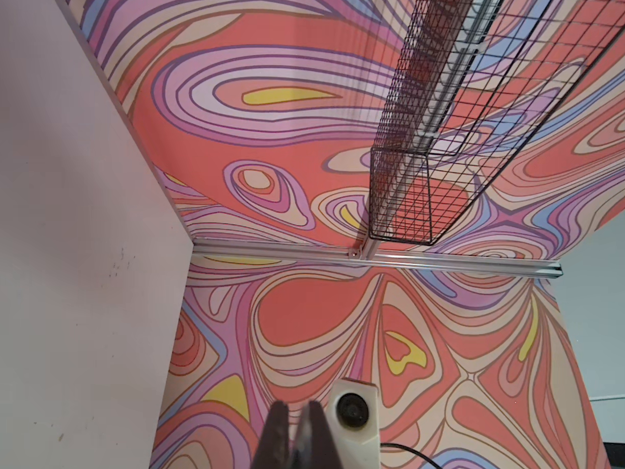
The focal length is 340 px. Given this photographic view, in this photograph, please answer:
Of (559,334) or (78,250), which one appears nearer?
(78,250)

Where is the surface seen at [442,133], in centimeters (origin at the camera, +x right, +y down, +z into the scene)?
(20.1, -14.8, 54.6)

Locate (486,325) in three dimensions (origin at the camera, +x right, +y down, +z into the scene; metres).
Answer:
(0.420, 0.206, 0.860)

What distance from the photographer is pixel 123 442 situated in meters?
0.538

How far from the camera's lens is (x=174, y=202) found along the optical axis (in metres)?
0.731

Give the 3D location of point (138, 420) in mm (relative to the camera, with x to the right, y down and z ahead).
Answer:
(-306, 304, 586)

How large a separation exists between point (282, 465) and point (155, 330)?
65.1 cm

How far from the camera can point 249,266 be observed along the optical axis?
2.937ft

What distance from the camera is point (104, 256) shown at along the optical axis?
17.96 inches

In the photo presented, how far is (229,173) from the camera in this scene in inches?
25.84

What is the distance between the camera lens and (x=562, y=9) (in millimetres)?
406

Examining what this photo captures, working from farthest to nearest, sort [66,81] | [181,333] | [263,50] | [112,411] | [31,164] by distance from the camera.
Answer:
[181,333] > [112,411] > [263,50] > [66,81] > [31,164]

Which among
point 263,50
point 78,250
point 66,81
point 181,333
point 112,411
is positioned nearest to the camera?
point 66,81

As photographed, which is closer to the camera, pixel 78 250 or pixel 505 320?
pixel 78 250

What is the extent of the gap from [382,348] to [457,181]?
0.396m

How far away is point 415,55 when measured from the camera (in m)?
0.440

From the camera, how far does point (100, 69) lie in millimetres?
441

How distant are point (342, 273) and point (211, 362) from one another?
38.0cm

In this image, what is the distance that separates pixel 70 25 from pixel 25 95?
0.421 feet

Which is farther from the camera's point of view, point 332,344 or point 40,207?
point 332,344

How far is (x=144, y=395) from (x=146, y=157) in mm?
398

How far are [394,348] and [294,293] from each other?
0.267 meters

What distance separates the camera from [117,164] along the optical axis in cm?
47.5
